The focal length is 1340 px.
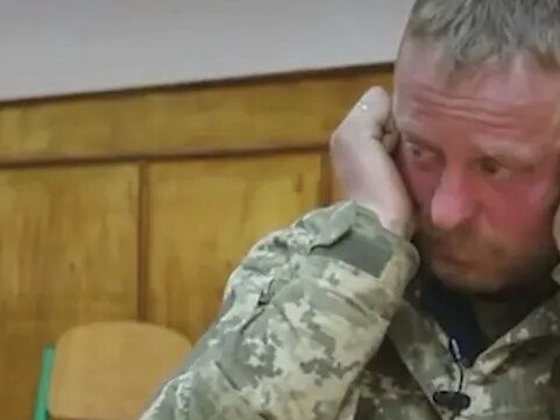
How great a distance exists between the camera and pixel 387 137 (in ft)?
4.17

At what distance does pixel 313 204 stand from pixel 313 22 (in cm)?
38

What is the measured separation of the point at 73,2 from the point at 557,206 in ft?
7.20

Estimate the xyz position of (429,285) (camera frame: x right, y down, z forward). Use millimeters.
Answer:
(142, 72, 1277)

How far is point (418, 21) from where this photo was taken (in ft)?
3.93

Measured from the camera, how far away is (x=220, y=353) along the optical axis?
1.17m

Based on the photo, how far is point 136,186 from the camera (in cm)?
306

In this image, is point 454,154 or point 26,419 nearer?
point 454,154

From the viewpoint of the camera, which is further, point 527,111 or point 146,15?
point 146,15

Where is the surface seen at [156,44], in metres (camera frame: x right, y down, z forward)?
(-0.27, -0.37, 3.05)

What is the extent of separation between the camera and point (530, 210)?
1.18m

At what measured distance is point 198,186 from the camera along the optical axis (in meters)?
2.95

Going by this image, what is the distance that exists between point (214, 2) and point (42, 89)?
0.54 m

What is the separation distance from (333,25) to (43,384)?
39.5 inches

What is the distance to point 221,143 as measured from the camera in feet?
9.58

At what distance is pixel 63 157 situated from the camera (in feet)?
10.5

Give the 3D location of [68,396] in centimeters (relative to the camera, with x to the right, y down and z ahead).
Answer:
(-44, 39, 288)

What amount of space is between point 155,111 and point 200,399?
195cm

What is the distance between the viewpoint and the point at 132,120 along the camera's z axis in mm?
3087

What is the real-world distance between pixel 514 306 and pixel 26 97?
2194mm

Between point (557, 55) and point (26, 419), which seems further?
point (26, 419)
